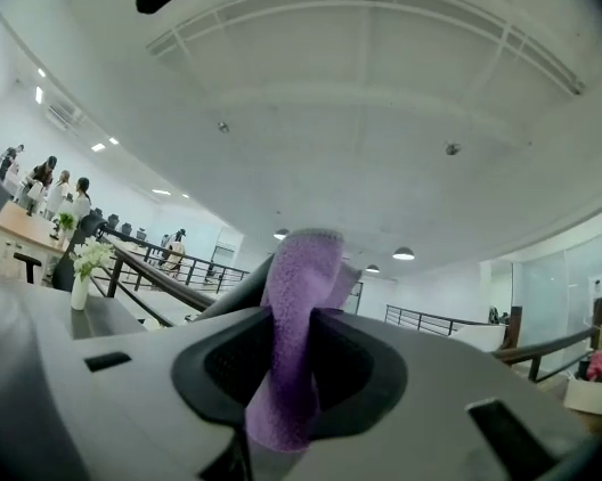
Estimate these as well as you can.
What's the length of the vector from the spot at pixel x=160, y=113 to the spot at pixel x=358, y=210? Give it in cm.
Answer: Straight line: 436.2 centimetres.
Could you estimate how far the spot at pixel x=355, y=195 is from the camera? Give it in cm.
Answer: Roughly 366.4 centimetres from the viewpoint.
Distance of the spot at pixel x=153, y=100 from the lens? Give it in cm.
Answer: Estimated at 144.7 centimetres.
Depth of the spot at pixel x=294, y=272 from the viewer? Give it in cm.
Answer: Looks like 10.0 centimetres.
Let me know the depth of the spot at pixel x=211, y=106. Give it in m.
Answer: The depth is 2.146 metres.
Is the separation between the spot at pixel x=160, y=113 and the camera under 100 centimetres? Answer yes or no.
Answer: No.
